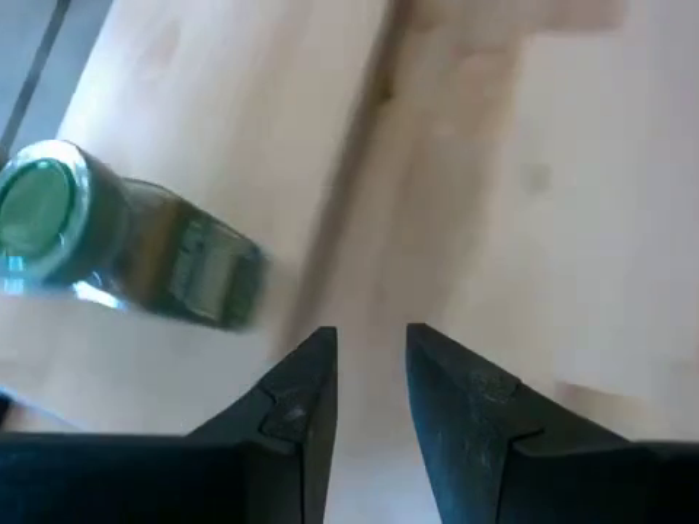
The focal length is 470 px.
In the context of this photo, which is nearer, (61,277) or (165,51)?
(61,277)

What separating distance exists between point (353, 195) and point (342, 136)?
0.148 ft

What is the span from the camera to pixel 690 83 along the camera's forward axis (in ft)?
0.77

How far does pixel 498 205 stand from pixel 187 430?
0.19 metres

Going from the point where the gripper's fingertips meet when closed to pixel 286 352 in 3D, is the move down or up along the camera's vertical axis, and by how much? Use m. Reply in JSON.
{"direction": "down", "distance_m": 0.022}

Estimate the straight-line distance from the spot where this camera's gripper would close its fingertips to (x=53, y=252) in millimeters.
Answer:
90

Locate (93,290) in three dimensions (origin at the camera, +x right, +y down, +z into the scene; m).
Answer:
(-0.078, 0.009, 0.140)

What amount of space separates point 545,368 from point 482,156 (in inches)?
4.43

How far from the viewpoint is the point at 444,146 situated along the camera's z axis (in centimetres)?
26.3

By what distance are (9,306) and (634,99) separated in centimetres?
35.9

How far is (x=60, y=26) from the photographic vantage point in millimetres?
1791

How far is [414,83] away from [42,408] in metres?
0.28

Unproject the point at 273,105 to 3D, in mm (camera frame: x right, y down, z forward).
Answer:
(-41, -83, 250)

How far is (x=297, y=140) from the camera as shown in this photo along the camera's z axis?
0.24 metres

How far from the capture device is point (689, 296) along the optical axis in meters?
0.21

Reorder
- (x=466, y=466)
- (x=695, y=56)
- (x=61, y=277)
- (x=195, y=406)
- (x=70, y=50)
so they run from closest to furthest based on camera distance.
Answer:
(x=466, y=466), (x=61, y=277), (x=195, y=406), (x=695, y=56), (x=70, y=50)

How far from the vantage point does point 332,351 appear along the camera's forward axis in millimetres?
90

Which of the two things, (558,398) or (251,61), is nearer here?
(558,398)

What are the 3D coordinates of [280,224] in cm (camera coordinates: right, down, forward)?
(-3.4, -1.8, 22.9)

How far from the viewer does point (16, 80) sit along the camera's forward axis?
177.7 cm

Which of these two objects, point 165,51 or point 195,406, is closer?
point 195,406

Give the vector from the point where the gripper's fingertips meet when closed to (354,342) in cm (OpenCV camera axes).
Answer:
(-0.2, 2.2, 13.9)

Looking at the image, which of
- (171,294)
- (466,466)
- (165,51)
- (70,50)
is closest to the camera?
(466,466)

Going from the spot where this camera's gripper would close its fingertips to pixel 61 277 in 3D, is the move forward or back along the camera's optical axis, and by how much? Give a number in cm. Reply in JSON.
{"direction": "forward", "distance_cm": 1.9}

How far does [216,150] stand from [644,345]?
227 mm

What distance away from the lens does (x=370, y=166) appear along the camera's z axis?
0.896 feet

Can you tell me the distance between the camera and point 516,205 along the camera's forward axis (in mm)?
243
